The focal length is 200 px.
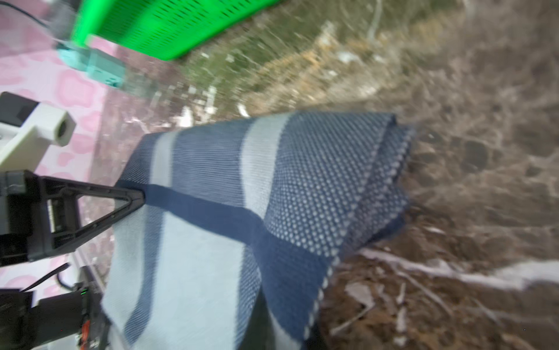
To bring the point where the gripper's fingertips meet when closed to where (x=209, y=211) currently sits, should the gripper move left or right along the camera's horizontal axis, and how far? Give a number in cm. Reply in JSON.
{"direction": "left", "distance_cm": 5.3}

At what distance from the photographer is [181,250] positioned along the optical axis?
16.7cm

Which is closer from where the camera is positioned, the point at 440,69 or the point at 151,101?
the point at 440,69

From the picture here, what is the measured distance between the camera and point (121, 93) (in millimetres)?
443

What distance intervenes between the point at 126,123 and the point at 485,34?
1.626 feet

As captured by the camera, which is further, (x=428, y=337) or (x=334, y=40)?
(x=334, y=40)

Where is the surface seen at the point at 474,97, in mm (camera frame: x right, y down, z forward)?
(90, -33, 89)

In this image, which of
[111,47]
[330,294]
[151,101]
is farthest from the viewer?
[111,47]

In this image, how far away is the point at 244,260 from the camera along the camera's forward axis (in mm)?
126

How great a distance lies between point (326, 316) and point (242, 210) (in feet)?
0.254

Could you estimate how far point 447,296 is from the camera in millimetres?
86

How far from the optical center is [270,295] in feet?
0.253

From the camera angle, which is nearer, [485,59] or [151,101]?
[485,59]

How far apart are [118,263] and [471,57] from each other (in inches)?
13.95

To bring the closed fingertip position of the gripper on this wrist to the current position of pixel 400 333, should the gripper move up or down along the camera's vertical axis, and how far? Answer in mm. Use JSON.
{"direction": "down", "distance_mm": 20}

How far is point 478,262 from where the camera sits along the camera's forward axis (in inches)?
3.21

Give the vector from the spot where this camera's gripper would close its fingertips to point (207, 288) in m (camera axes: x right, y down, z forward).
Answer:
(-0.051, 0.025, 0.047)

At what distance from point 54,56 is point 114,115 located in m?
0.239

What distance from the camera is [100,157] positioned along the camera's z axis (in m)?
0.480

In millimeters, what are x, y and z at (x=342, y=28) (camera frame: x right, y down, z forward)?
(45, -93, 133)

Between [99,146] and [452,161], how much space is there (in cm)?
68.4

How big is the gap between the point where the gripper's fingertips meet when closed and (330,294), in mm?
40

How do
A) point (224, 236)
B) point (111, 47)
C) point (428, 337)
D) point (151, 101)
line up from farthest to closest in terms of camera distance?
point (111, 47), point (151, 101), point (224, 236), point (428, 337)

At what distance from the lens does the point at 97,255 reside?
39.4 centimetres

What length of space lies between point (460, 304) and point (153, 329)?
0.230m

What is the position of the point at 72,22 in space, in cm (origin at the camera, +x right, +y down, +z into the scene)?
(-20.2, -14.1, 19.2)

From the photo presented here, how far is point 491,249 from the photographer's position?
80 mm
